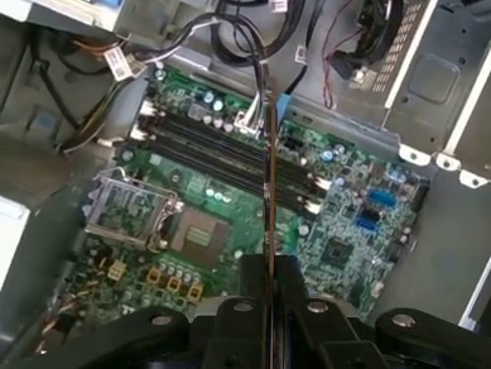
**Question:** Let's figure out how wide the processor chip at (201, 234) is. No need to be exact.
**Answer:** About 41 mm.

